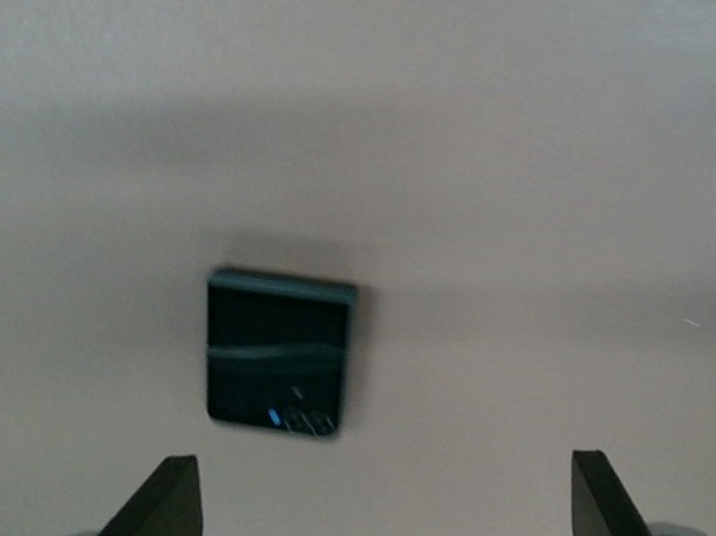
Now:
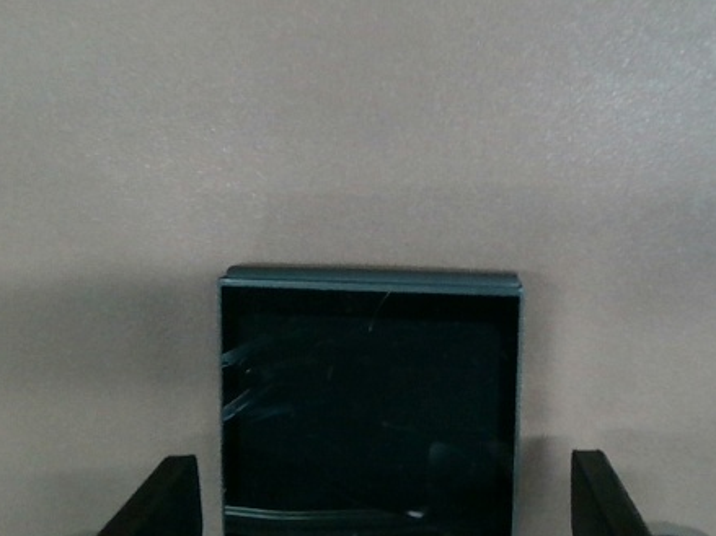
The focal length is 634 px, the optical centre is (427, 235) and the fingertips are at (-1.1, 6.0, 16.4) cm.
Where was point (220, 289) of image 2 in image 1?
[210, 286]
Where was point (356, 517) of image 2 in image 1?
[269, 387]
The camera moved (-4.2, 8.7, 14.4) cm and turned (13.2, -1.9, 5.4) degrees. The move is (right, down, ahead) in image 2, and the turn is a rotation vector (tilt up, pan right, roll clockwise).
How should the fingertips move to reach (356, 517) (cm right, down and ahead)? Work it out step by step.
Same point in image 1: (269, 387)
Lens distortion: small
Without the rotation = (269, 387) rotated by (-13.2, 1.9, -5.4) degrees = (301, 567)
Shift in x = 301 − 356 = -55 px
Pixels from centre = 301 − 427 = -126 px
Depth = (focal length × move right − pixels from centre × move ahead) ÷ shift = (634 × (-4.2) − (-126) × 14.4) ÷ (-55) = (-2662.8 − (-1814.4)) ÷ (-55) = -848.4 ÷ (-55) = 15.4 cm
Right of the camera = (x − centre x) × depth ÷ focal length = (356 − 427) × 15.4 ÷ 634 = -1.7 cm
Down from the camera = (y − centre y) × depth ÷ focal length = (517 − 235) × 15.4 ÷ 634 = 6.8 cm
Offset = (right, down, depth) − fingertips = (-1.7, 6.8, 15.4) − (-1.1, 6.0, 16.4) = (-0.6, 0.8, -1.0) cm
Between the fingers? yes
